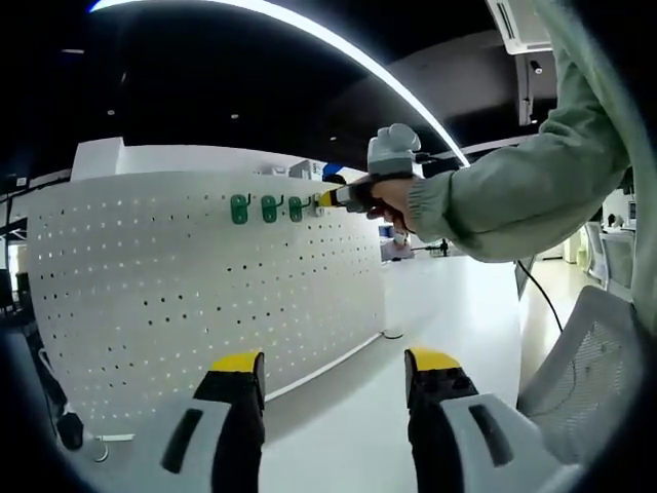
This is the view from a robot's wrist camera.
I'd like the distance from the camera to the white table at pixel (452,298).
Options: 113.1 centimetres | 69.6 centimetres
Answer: 69.6 centimetres
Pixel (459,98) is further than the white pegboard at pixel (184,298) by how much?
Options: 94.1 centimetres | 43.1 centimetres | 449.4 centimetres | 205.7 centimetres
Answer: 205.7 centimetres
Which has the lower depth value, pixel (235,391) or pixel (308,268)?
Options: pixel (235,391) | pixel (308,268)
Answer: pixel (235,391)
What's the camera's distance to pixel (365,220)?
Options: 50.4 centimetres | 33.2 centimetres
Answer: 50.4 centimetres
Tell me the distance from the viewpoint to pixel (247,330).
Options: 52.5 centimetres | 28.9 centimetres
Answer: 28.9 centimetres
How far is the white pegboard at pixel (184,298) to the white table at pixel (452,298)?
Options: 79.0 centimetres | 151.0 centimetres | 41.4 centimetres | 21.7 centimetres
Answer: 79.0 centimetres
